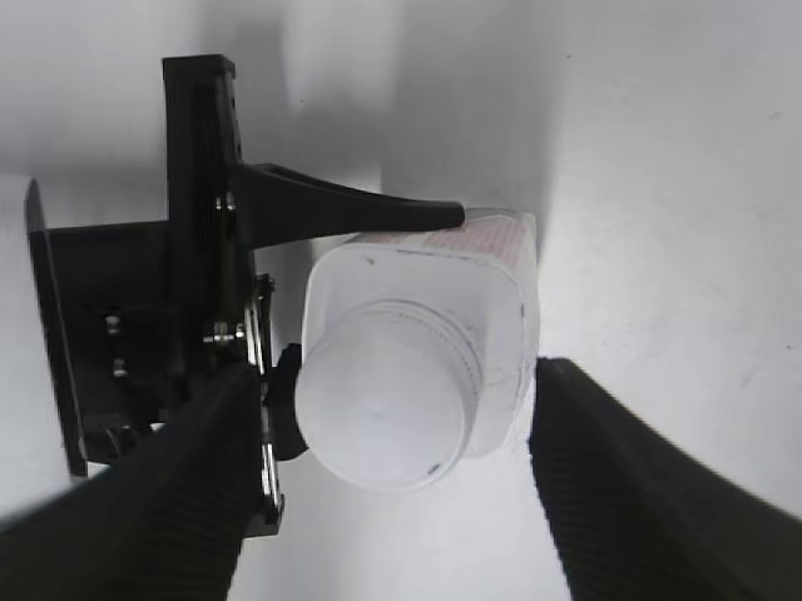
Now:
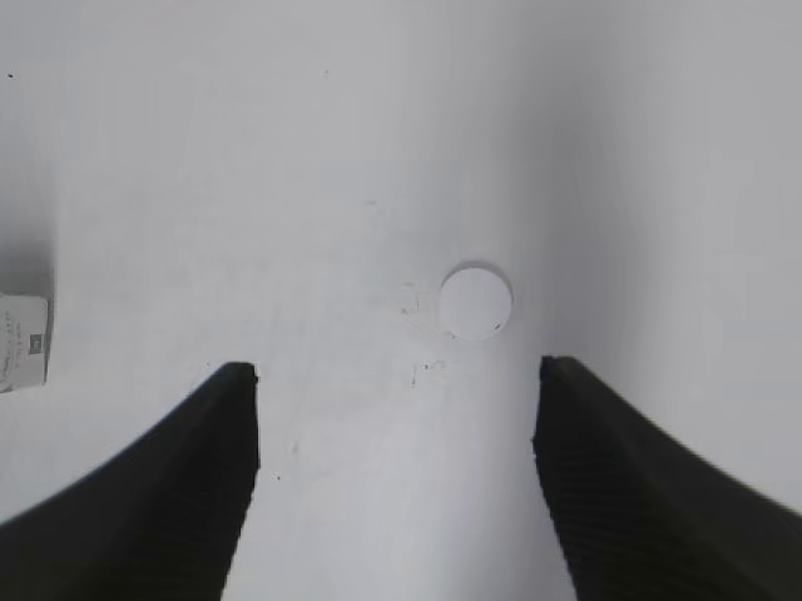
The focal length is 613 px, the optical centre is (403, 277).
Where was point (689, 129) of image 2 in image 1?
out of view
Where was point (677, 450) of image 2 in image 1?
on the gripper
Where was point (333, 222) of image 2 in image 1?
out of view
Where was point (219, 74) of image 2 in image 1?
out of view
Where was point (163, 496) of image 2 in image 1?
on the gripper
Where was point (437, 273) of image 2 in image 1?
out of view
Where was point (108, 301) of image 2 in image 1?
[640, 228]
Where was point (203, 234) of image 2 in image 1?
out of view
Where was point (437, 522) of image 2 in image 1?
out of view
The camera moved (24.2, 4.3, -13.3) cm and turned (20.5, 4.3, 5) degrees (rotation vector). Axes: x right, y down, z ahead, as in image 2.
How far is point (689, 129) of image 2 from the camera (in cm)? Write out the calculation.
Match in image 1: out of view, so can't triangulate
Depth by eye ≈ 31.3 cm
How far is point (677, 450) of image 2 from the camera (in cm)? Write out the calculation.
Match in image 1: it moves with the camera, so can't triangulate
Depth by eye ≈ 8.6 cm
